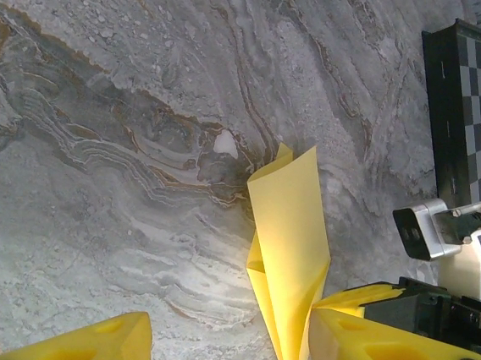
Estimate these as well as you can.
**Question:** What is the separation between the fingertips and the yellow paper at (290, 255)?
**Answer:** 0.161 m.

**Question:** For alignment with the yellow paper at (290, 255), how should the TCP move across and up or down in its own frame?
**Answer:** Right: 0.046 m / down: 0.070 m.

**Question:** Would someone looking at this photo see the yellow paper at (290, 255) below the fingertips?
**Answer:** No.

